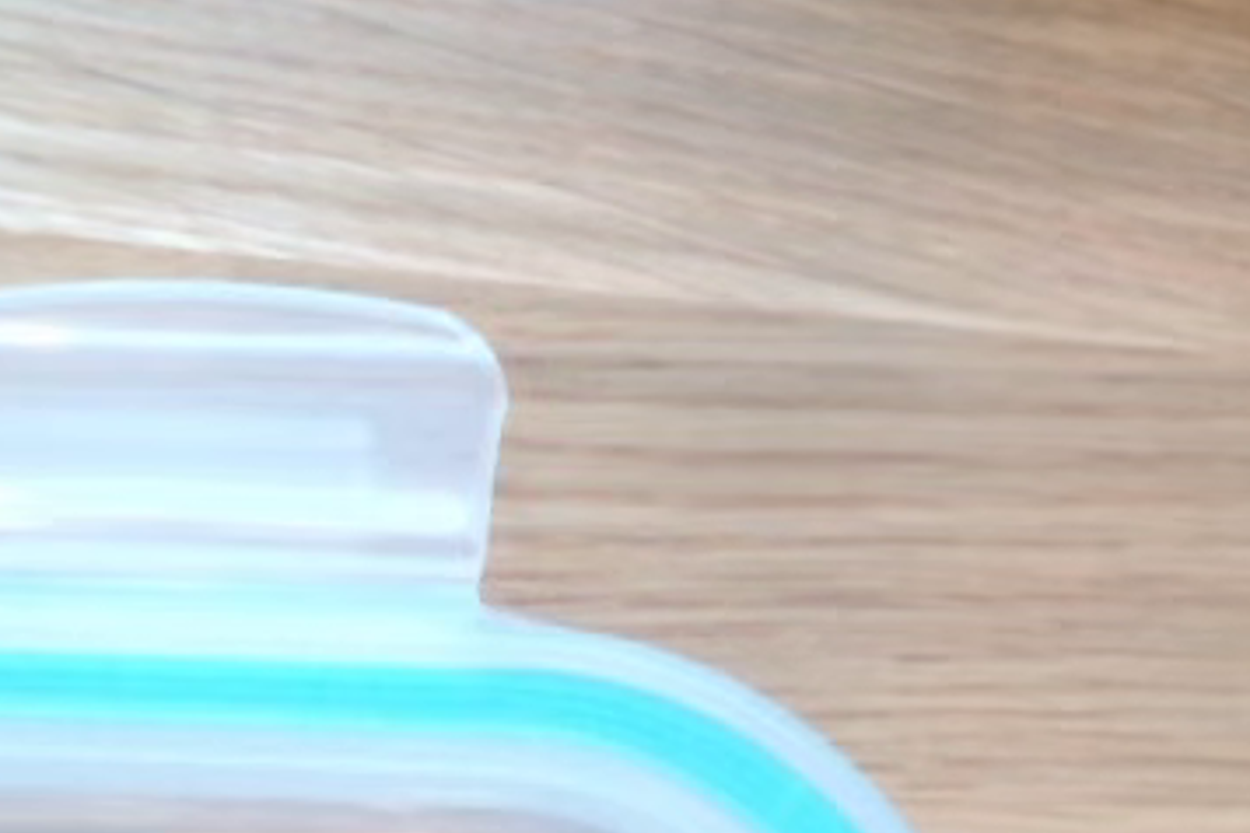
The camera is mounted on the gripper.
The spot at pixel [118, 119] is 0.00 m above the table.
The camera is 0.22 m above the table.
